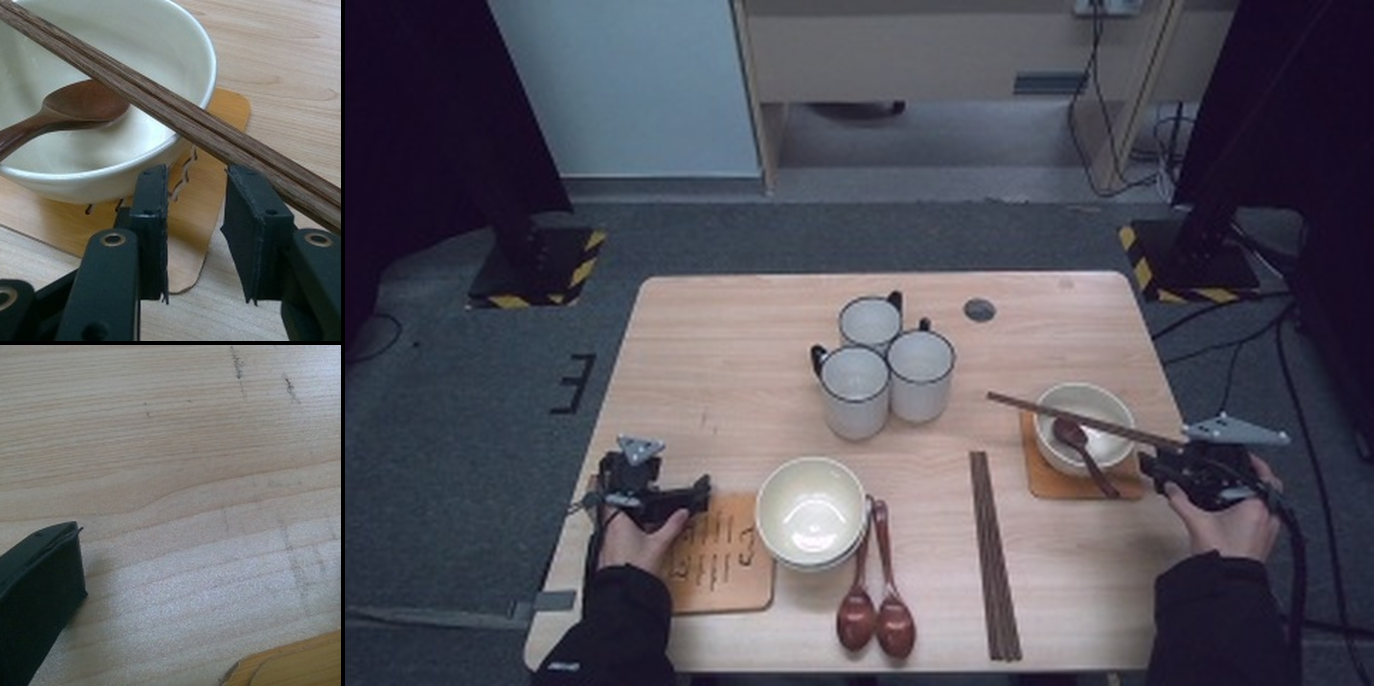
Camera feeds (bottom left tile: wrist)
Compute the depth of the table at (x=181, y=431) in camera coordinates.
Around 12.8 cm.
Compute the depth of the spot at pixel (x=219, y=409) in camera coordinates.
Around 13.2 cm.
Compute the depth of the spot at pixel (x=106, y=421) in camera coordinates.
Around 13.4 cm.
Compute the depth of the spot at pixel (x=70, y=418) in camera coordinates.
Around 13.6 cm.
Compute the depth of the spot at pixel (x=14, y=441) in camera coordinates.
Around 13.3 cm.
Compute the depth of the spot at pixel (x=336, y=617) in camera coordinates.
Around 9.1 cm.
